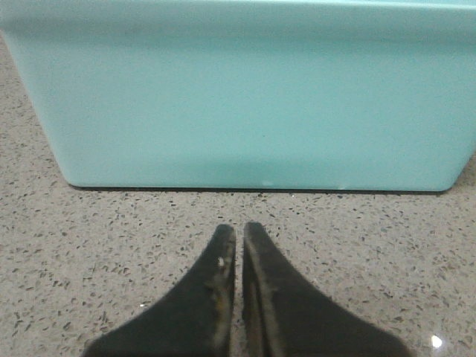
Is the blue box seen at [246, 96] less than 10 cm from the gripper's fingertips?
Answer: Yes.
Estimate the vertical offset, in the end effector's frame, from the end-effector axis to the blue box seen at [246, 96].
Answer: 4.2 cm up.
